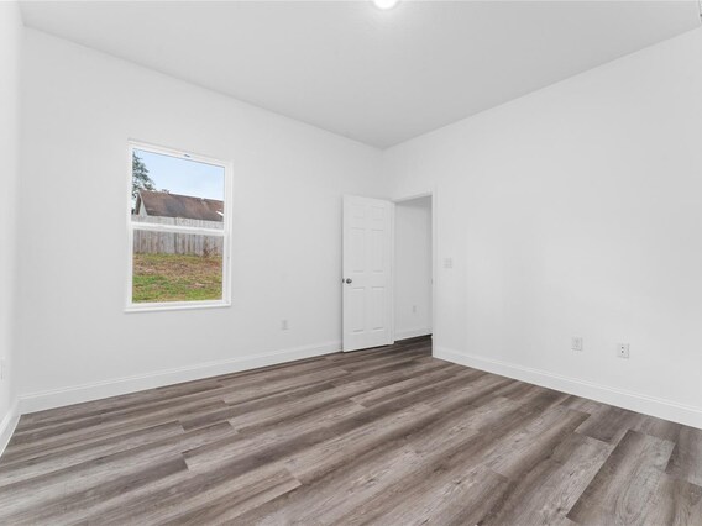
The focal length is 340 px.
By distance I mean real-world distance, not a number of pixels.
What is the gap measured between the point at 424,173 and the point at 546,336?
250 cm

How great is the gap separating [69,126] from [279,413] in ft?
9.50

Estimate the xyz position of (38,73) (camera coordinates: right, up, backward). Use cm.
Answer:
(-245, 149, -274)

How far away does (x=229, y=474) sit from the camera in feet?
6.07

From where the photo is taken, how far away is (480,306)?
3775 millimetres

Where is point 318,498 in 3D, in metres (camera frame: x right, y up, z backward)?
(-0.16, -1.15, -1.65)

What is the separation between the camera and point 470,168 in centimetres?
393

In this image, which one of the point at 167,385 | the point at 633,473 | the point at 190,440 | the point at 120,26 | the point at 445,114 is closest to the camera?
the point at 633,473

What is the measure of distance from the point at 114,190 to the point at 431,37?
9.78 ft

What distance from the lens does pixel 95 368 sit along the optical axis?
2.92m

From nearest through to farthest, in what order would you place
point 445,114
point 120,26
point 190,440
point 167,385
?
point 190,440 < point 120,26 < point 167,385 < point 445,114

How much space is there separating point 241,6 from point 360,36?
0.88 metres

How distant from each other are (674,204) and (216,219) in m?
4.10

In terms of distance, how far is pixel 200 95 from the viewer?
348 cm

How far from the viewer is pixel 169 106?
131 inches

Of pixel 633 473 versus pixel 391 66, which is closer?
pixel 633 473

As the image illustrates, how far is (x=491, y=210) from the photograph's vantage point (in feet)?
12.1

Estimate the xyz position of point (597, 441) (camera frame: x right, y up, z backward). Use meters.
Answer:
(1.63, -1.18, -2.15)

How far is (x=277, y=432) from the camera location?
2.31 metres

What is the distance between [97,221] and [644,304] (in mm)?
4600

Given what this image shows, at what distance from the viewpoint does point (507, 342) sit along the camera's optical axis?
138 inches

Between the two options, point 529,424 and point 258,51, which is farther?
point 258,51

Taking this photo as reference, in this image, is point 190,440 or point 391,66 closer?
point 190,440
